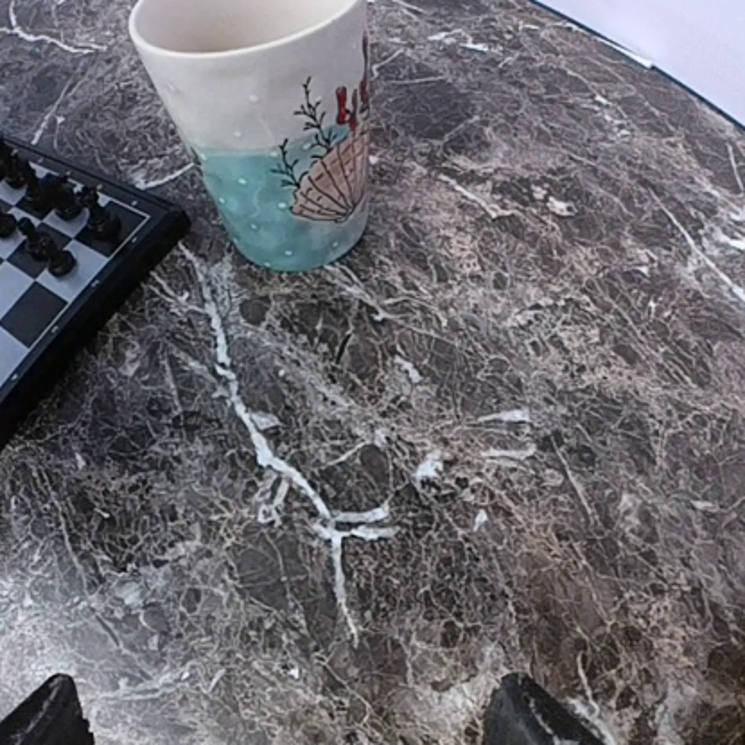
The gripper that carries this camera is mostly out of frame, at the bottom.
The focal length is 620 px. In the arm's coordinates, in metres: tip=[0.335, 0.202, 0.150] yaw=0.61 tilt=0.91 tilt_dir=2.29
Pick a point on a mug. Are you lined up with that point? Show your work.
Mug: at (255, 52)
Where the gripper would land if lowered straight down: (340, 695)
Gap right in the picture ≈ -0.010 m
Gap up in the picture ≈ 0.185 m
Picture right, in the arm's axes = (cos(yaw), sin(yaw)) = (cos(0.61), sin(0.61)) = (0.820, 0.573)
Picture up, in the arm's axes = (-sin(yaw), cos(yaw)) = (-0.573, 0.820)
Move = gap right * picture right + gap up * picture up = -0.010 * (0.820, 0.573) + 0.185 * (-0.573, 0.820) = (-0.114, 0.146) m
New position = tip + move = (0.335, 0.202) + (-0.114, 0.146) = (0.221, 0.348) m
Length of the move = sqrt((-0.114)^2 + 0.146^2) = 0.185 m
Lined up (within 0.02 m)? 0.185 >= 0.02, so no
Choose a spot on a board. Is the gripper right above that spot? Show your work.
Board: at (0, 322)
Where the gripper would land if lowered straight down: (340, 695)
Gap right in the picture ≈ -0.174 m
Gap up in the picture ≈ 0.179 m
Picture right, in the arm's axes = (cos(yaw), sin(yaw)) = (cos(0.61), sin(0.61)) = (0.820, 0.573)
Picture up, in the arm's axes = (-sin(yaw), cos(yaw)) = (-0.573, 0.820)
Move = gap right * picture right + gap up * picture up = -0.174 * (0.820, 0.573) + 0.179 * (-0.573, 0.820) = (-0.245, 0.047) m
New position = tip + move = (0.335, 0.202) + (-0.245, 0.047) = (0.090, 0.249) m
Length of the move = sqrt((-0.245)^2 + 0.047^2) = 0.249 m
Lined up (within 0.02 m)? 0.249 >= 0.02, so no
